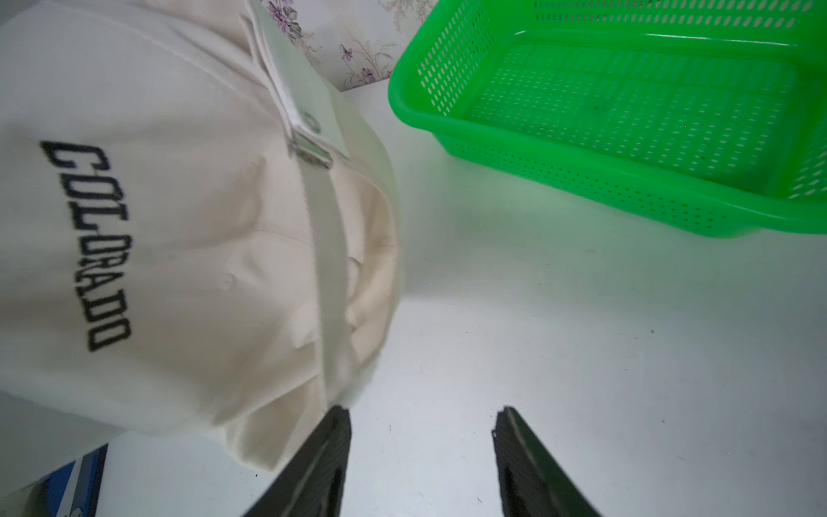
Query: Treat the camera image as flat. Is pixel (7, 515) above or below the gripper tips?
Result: below
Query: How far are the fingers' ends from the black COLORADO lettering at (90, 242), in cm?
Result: 15.7cm
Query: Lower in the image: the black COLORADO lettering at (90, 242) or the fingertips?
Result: the fingertips
